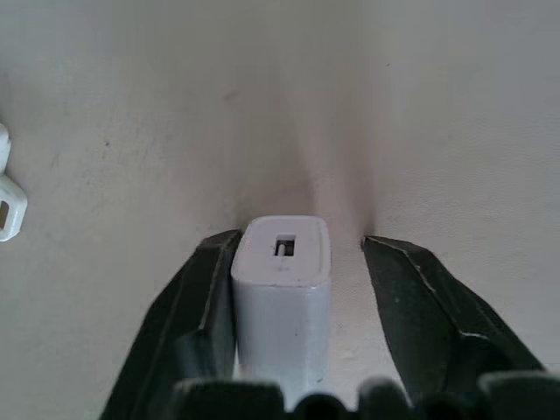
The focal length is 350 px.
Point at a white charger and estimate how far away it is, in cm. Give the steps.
Pixel: (282, 279)
Edge pixels: (235, 311), (330, 311)
Span in pixels = 330 - 235 = 95 px
Actual span ≈ 2.2 cm
Depth = focal length × actual span / span in pixels = 350 × 2.2 / 95 = 8.1 cm
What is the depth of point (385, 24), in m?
0.090
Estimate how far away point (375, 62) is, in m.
0.094
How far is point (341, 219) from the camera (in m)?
0.106
